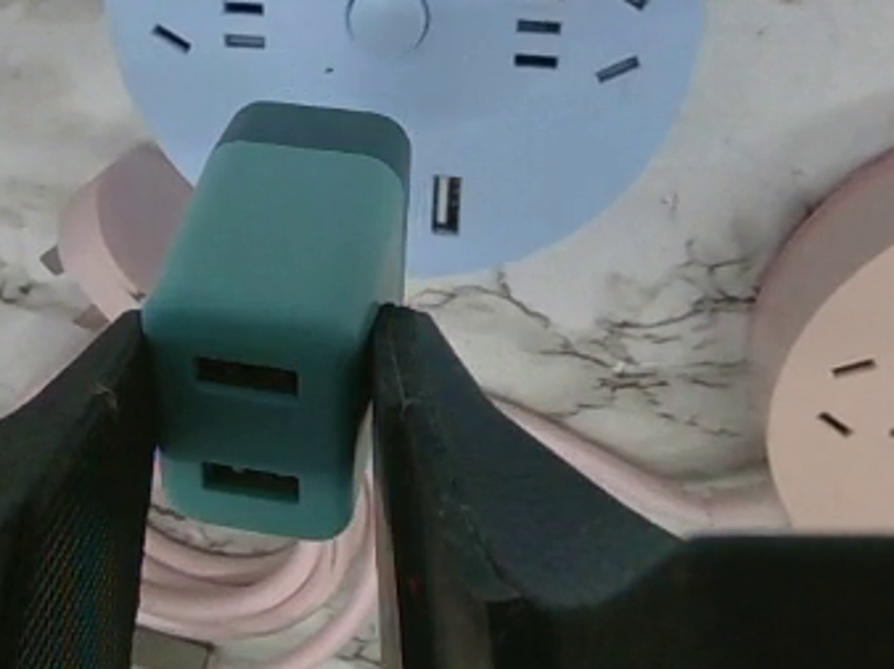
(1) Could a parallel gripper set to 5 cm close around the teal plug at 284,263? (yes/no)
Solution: Yes
